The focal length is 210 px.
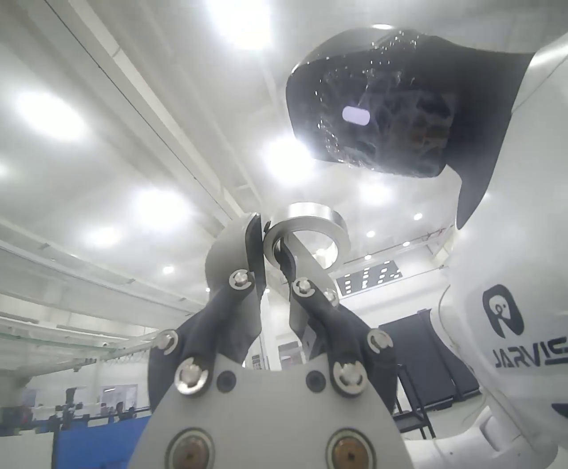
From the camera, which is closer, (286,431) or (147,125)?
(286,431)

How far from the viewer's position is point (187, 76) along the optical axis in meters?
3.480

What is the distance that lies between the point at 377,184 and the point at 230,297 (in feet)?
20.936

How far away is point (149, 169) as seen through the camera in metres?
4.173

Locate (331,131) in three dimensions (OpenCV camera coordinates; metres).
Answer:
(0.072, -0.134, 0.272)

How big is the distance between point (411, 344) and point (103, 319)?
22.622 feet

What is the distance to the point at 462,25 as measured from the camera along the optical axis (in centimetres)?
248.0

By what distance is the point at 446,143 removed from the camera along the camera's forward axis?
204mm

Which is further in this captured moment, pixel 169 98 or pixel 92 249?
pixel 92 249

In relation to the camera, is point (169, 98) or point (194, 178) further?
point (194, 178)

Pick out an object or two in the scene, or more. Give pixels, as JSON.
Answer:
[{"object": "metal ring", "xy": [311, 212]}]

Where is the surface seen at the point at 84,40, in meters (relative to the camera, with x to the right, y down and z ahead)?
(-2.675, -2.714, 2.607)

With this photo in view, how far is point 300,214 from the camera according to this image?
12.1 cm

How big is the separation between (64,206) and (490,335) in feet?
17.337

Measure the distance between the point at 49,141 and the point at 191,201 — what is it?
2604 mm

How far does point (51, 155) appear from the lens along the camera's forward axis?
3.178m

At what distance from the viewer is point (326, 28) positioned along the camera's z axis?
2.750 m

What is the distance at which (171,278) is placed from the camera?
18.236 ft
